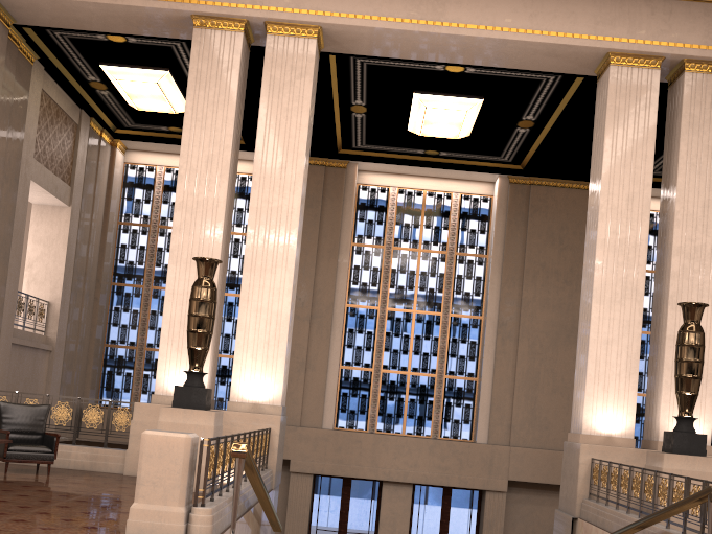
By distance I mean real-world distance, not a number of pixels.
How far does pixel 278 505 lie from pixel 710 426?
9.66 m

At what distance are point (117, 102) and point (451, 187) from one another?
7150 mm

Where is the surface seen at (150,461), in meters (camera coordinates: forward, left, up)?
(6.98, 1.58, -1.49)

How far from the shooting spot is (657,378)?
12.6 m

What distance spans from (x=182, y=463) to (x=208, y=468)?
24 centimetres

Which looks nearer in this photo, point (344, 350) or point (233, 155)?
point (233, 155)

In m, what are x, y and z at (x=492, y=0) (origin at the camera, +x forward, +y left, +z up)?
(12.98, -1.87, 3.62)

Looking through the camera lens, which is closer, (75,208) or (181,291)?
(181,291)

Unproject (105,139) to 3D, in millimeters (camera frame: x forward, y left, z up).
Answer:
(19293, 5165, 2601)

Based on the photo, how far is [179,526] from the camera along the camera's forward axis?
6881 millimetres

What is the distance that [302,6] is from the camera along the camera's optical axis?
12976mm

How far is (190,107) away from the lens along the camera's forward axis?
12941mm

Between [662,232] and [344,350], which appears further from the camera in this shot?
[344,350]

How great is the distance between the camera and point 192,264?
12.6 m

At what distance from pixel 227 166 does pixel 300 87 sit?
4.90 feet

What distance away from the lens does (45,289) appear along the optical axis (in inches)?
684

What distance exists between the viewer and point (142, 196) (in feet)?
66.6

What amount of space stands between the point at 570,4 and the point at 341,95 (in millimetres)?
4608

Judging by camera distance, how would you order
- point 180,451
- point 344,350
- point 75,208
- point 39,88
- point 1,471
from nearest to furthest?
point 180,451
point 1,471
point 39,88
point 75,208
point 344,350

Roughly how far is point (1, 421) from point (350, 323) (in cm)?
970

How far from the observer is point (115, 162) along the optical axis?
64.8 ft

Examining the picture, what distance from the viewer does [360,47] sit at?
13672 mm

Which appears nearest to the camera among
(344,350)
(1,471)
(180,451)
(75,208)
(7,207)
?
(180,451)
